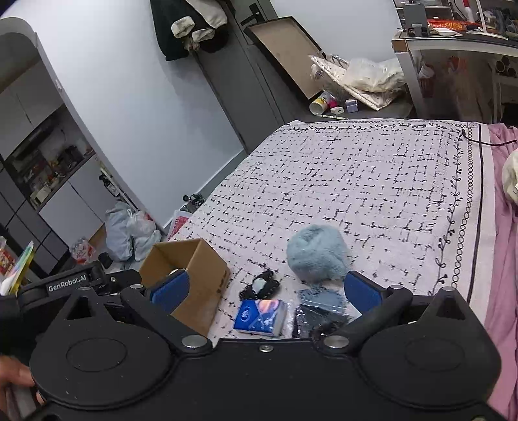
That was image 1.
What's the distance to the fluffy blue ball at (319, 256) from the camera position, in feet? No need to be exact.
roughly 1 foot
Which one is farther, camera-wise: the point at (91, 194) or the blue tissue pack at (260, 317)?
the point at (91, 194)
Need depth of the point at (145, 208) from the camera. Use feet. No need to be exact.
roughly 5 feet
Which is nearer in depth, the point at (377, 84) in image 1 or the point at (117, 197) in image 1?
the point at (377, 84) in image 1
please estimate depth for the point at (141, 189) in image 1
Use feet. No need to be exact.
roughly 5 feet
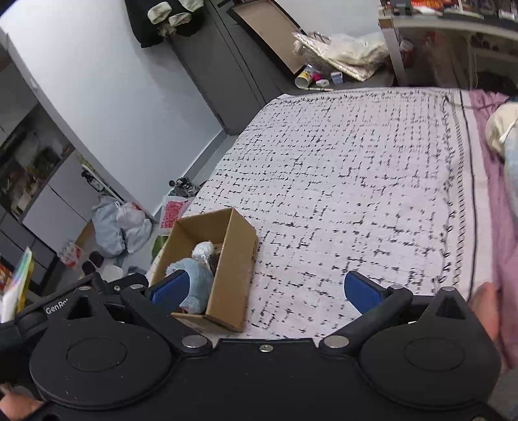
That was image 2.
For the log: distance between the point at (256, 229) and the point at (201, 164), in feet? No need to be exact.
roughly 5 feet
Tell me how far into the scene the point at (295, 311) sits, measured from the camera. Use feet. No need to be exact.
roughly 1 foot
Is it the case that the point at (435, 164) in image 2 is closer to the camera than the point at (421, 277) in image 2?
no
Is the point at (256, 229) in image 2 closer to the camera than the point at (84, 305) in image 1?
no
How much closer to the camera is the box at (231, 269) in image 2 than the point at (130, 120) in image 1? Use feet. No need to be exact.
3 feet
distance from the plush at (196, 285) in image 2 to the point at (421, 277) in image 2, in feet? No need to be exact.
roughly 1 foot
